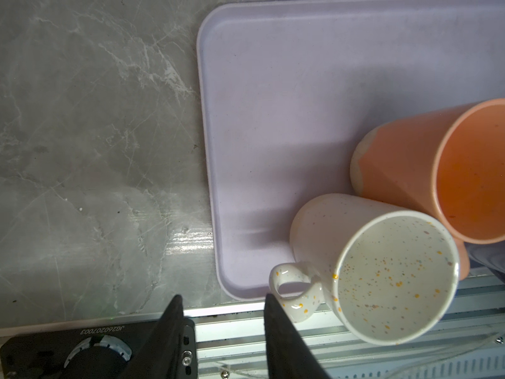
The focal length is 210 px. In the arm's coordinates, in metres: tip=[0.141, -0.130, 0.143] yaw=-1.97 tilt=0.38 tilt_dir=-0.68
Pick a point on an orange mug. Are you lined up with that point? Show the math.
Orange mug: pixel (474, 179)
Spot straight below the gripper: (212, 227)
Gap right in the image ~ 0.218 m
Gap up in the image ~ 0.044 m
Image right, in the arm's axes = (cos(yaw), sin(yaw)) = (cos(-1.97), sin(-1.97)) = (-0.389, -0.921)
Image up, in the arm's axes = (-sin(yaw), cos(yaw)) = (0.921, -0.389)
Move = gap right * image right + gap up * image up = 0.218 * (-0.389, -0.921) + 0.044 * (0.921, -0.389) = (-0.044, -0.218) m
Target = tip + move = (0.141, -0.130) + (-0.044, -0.218) = (0.097, -0.348) m
Distance to move = sqrt((-0.044)**2 + (-0.218)**2) = 0.222 m
Lined up (within 0.02 m)? 0.222 >= 0.02, so no
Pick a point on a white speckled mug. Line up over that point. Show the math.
White speckled mug: pixel (375, 253)
Spot straight below the gripper: (212, 227)
Gap right in the image ~ 0.158 m
Gap up in the image ~ -0.024 m
Image right, in the arm's axes = (cos(yaw), sin(yaw)) = (cos(-1.97), sin(-1.97)) = (-0.389, -0.921)
Image up, in the arm's axes = (-sin(yaw), cos(yaw)) = (0.921, -0.389)
Move = gap right * image right + gap up * image up = 0.158 * (-0.389, -0.921) + (-0.024) * (0.921, -0.389) = (-0.084, -0.136) m
Target = tip + move = (0.141, -0.130) + (-0.084, -0.136) = (0.057, -0.266) m
Distance to move = sqrt((-0.084)**2 + (-0.136)**2) = 0.160 m
Lined up before moving (within 0.02 m)? 0.160 >= 0.02, so no
